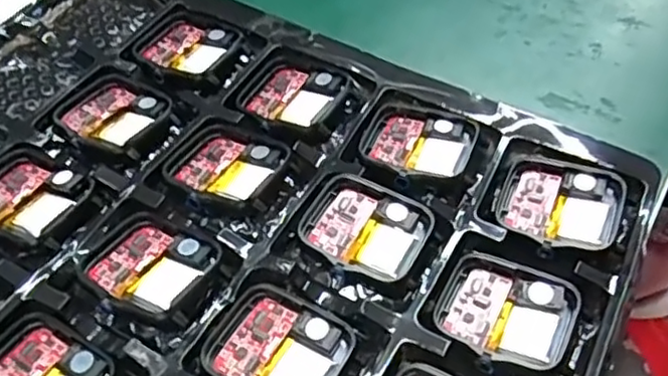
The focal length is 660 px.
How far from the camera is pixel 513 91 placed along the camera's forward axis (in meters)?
0.319

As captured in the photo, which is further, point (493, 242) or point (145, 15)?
point (145, 15)

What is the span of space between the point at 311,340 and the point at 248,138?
9.0 cm

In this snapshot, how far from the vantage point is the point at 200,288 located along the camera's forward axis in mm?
221

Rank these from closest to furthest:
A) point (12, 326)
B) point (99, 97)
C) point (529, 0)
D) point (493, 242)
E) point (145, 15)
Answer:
point (12, 326) < point (493, 242) < point (99, 97) < point (145, 15) < point (529, 0)

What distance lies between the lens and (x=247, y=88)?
0.287 metres

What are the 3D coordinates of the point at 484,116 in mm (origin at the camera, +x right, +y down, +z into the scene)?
(61, -29, 267)

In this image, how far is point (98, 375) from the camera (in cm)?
20.5

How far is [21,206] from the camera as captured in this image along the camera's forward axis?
0.243 meters

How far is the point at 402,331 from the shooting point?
0.697 feet

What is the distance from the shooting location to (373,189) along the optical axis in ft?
0.802

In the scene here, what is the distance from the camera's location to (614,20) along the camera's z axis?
35.1 centimetres

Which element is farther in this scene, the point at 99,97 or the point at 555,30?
the point at 555,30

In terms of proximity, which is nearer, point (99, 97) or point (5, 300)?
point (5, 300)

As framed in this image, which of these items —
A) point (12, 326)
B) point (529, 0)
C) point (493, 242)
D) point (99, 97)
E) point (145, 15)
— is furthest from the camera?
point (529, 0)

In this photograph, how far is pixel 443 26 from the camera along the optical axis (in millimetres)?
344

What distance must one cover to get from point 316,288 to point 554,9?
0.722ft

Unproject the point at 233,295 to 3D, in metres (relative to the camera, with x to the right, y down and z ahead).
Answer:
(-0.034, 0.036, 0.225)

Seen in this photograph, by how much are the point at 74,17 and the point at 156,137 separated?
9.4cm

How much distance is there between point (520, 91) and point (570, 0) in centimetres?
8.1

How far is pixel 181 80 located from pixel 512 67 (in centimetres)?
16.0

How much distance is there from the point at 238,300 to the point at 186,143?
0.244ft

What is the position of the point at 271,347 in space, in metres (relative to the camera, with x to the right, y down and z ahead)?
(-0.020, 0.051, 0.212)
